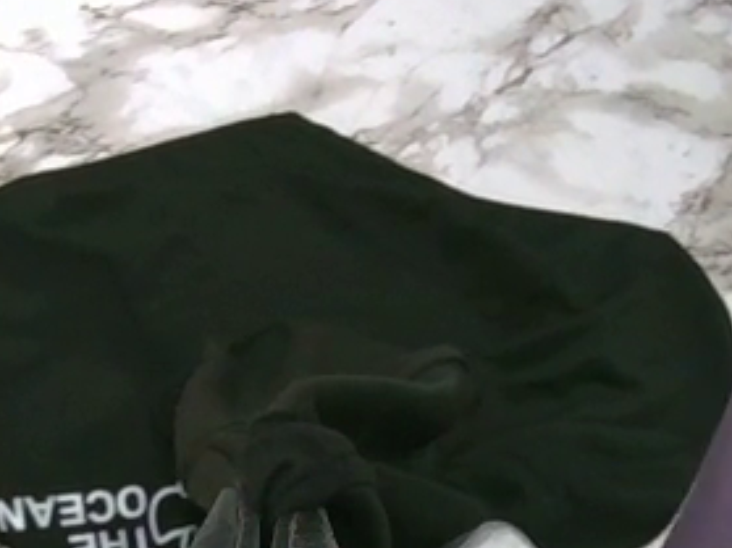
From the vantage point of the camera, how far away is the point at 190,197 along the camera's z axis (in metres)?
0.50

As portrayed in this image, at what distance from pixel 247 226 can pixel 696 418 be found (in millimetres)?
226

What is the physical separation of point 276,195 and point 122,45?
5.07 inches

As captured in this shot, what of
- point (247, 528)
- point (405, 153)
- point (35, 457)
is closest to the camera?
point (247, 528)

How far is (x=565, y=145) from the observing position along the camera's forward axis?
0.58 m

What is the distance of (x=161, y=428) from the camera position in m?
0.41

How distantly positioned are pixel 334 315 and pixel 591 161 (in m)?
0.19

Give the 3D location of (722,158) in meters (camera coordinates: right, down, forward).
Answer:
(0.200, -0.064, 0.598)

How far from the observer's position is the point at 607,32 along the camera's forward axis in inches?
24.94

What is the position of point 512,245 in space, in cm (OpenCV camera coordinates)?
(6.9, -1.3, 50.0)

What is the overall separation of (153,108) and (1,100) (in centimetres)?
7.6

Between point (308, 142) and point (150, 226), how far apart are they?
0.327ft

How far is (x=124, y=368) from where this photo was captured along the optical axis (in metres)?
0.43

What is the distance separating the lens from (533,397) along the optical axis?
46.3 cm

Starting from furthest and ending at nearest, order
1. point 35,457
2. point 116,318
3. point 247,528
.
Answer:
point 116,318 > point 35,457 > point 247,528

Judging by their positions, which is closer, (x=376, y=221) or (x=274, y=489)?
(x=274, y=489)

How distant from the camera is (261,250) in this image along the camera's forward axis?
48.9 cm

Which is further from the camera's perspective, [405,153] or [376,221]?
[405,153]

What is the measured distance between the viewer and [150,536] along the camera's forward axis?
385 mm

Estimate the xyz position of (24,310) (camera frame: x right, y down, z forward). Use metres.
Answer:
(-0.148, 0.016, 0.439)

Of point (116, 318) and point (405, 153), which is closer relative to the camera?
point (116, 318)

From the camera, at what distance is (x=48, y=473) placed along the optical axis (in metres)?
0.39
